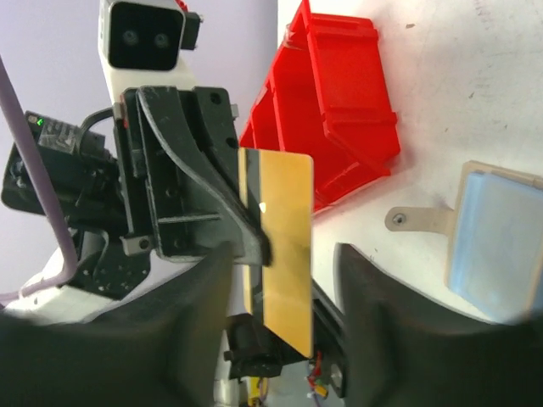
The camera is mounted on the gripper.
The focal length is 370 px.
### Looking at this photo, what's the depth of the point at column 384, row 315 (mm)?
Approx. 74 mm.

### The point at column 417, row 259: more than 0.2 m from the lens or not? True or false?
True.

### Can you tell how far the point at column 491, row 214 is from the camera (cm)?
Approx. 23.9 cm.

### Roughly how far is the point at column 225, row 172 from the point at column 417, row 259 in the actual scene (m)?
Approx. 0.218 m.

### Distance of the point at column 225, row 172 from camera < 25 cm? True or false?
True.

